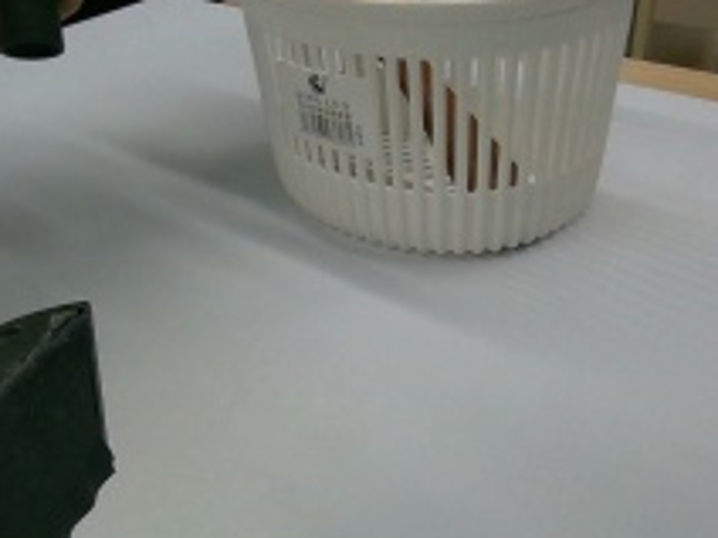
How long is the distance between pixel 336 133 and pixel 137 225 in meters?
0.11

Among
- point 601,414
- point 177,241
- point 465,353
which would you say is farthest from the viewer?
point 177,241

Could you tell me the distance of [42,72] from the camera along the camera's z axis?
51.5cm

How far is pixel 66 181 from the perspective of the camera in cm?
37.5

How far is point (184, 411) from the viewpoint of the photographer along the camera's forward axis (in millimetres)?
233

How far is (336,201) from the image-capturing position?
0.30m

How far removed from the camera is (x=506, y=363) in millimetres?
242

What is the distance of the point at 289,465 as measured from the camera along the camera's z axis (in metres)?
0.21

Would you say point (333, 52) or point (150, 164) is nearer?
point (333, 52)

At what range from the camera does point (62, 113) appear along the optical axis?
449 mm

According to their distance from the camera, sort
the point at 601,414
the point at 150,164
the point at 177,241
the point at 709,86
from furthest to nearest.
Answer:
1. the point at 709,86
2. the point at 150,164
3. the point at 177,241
4. the point at 601,414

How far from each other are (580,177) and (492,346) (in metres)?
0.09

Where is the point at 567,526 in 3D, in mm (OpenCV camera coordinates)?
(54, 67, 189)

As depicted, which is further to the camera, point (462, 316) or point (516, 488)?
point (462, 316)

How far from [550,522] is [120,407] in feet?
0.45

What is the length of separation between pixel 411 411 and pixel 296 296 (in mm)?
75

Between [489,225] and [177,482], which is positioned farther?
[489,225]

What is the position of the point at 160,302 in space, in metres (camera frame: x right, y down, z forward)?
(-0.076, 0.013, 0.282)

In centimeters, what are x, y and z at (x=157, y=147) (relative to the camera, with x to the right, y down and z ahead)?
(-10.9, -6.6, 40.1)

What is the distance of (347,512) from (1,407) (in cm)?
14.1

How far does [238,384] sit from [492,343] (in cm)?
8.7

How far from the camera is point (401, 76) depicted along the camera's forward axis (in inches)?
9.83

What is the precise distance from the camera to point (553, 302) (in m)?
0.27
